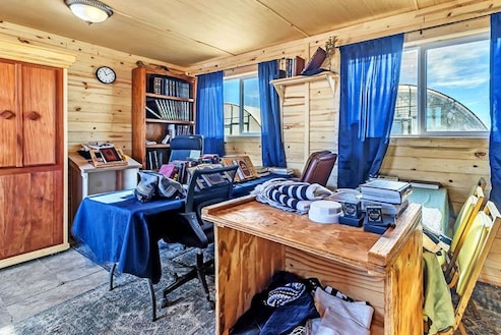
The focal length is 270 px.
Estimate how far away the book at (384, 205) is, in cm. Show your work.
Edges: (361, 206), (407, 206)
Real size ≈ 16.4 cm
Size in pixels = 407 - 361 = 46 px
Depth = focal length * real size / size in pixels = 270 * 16.4 / 46 = 96.3 cm
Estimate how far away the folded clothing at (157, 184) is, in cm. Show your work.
Edges: (134, 190), (185, 191)
Real size ≈ 38.8 cm
Size in pixels = sqrt((185 - 134)^2 + (191 - 190)^2) = 51 px
Depth = focal length * real size / size in pixels = 270 * 38.8 / 51 = 205.4 cm
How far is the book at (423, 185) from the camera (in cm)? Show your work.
Edges: (409, 183), (441, 186)
Real size ≈ 28.2 cm
Size in pixels = sqrt((441 - 409)^2 + (186 - 183)^2) = 32 px
Depth = focal length * real size / size in pixels = 270 * 28.2 / 32 = 237.9 cm
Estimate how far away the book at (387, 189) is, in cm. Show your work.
Edges: (358, 187), (408, 194)
Real size ≈ 19.1 cm
Size in pixels = sqrt((408 - 358)^2 + (194 - 187)^2) = 50 px
Depth = focal length * real size / size in pixels = 270 * 19.1 / 50 = 103.1 cm
